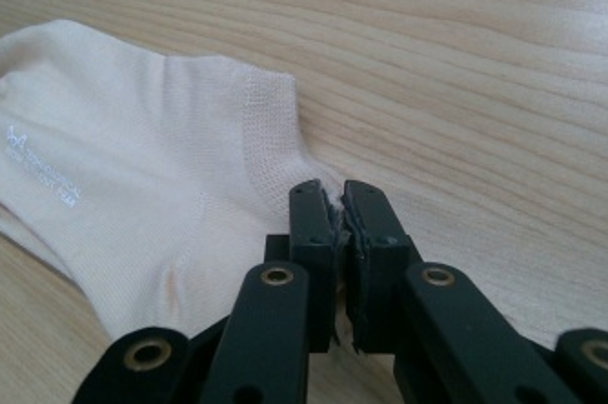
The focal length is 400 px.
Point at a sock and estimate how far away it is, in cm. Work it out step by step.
Position in the image: (124, 153)
Edge pixels: (36, 254), (219, 56)
Size in the image = sqrt((219 - 36)^2 + (254 - 56)^2) = 270 px
True size: about 9.0 cm
Distance = focal length * true size / size in the image = 400 * 9.0 / 270 = 13.3 cm
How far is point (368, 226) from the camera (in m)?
0.080
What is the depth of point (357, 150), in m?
0.129
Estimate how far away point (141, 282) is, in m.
0.100
